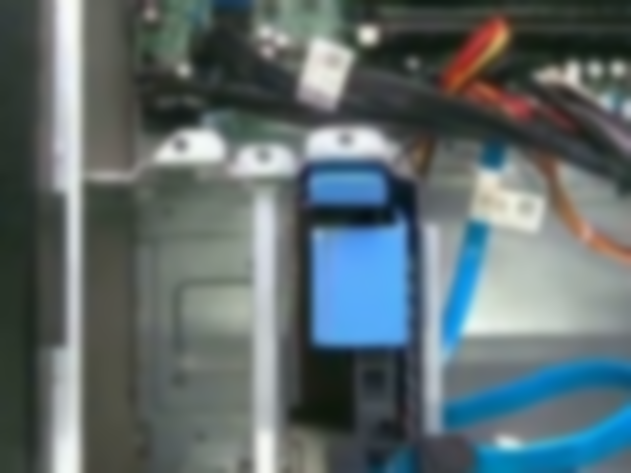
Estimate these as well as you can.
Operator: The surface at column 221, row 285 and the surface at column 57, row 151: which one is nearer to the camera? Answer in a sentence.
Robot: The nearer one is the surface at column 57, row 151.
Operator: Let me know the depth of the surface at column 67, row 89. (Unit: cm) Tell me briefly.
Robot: Roughly 16.3 cm from the viewpoint.
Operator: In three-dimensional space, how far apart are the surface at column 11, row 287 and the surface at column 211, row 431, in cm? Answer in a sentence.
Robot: The distance is about 18.8 cm.
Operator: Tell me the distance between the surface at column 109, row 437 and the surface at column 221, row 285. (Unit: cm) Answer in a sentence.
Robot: It's about 7.9 cm.
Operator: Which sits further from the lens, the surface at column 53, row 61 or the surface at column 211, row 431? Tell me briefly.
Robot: the surface at column 211, row 431
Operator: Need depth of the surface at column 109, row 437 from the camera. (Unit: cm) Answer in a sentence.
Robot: It's 27.6 cm away.
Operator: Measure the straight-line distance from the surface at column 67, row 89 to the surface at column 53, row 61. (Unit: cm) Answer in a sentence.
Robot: The distance is about 0.6 cm.
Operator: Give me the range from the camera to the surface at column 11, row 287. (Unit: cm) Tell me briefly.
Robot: 15.9 cm, roughly.
